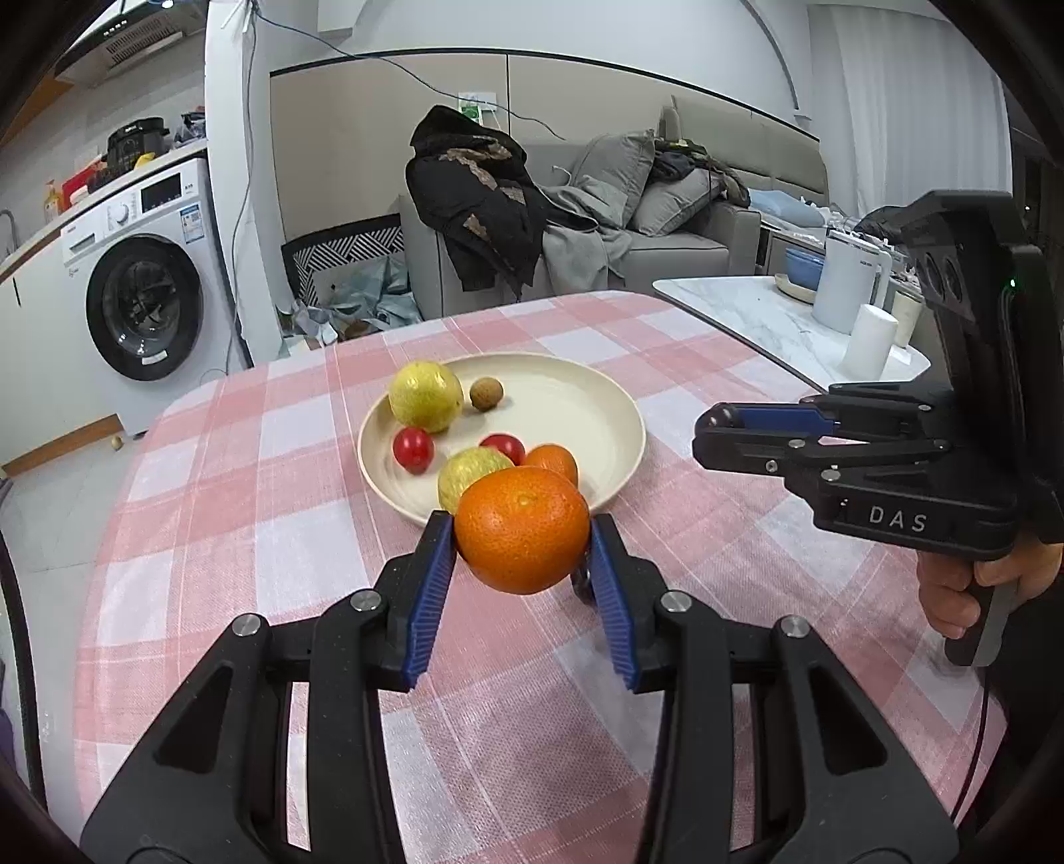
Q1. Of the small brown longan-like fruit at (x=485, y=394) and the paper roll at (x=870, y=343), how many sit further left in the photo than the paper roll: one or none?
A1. One.

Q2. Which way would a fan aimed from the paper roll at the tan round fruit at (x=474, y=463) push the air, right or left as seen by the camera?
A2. Left.

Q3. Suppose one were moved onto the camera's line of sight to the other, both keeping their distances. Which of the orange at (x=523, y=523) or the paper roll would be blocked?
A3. The paper roll.

